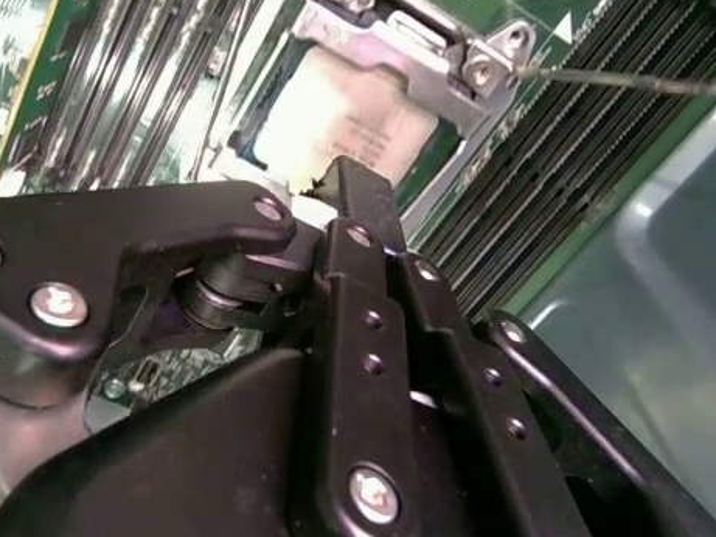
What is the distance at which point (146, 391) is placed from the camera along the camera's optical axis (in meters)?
0.237

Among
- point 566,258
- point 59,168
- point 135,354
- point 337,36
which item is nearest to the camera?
point 135,354

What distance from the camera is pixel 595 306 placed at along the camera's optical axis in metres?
0.200

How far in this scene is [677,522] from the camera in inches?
3.76

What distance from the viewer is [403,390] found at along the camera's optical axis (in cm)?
8.6

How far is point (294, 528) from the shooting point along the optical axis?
0.066m

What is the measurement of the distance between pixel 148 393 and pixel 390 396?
179 mm

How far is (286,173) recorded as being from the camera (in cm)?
18.3

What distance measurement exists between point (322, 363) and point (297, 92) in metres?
0.106

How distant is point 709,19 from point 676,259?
0.067 meters

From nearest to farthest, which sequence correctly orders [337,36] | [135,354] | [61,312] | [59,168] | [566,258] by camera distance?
1. [61,312]
2. [135,354]
3. [337,36]
4. [59,168]
5. [566,258]

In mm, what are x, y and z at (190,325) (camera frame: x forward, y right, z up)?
(110, -31, -10)

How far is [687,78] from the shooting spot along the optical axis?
0.179m

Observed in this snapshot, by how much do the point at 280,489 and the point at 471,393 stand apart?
0.035m

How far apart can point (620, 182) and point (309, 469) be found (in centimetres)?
16.6

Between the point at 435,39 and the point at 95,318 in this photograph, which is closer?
the point at 95,318

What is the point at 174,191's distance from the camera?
104mm

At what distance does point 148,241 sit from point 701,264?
0.152 meters

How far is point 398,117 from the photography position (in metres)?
0.175

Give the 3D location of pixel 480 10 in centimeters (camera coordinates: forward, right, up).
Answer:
(16.8, 3.4, 7.1)

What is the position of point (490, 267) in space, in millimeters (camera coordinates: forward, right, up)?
(213, 44, 0)

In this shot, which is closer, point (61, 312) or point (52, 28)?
point (61, 312)

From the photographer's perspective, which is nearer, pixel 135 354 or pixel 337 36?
pixel 135 354
